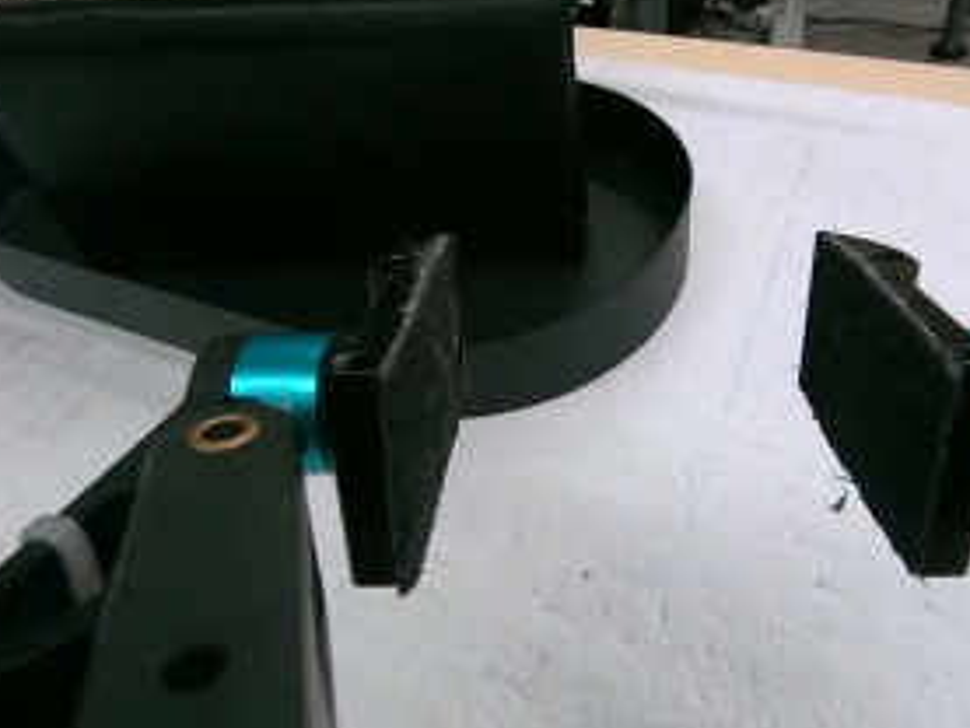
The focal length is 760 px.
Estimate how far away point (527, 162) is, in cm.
23.7
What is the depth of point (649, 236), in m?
0.274
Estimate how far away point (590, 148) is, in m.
0.309
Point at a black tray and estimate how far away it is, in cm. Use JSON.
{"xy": [541, 344], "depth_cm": 20.6}
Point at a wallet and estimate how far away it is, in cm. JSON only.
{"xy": [243, 131], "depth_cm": 23.5}
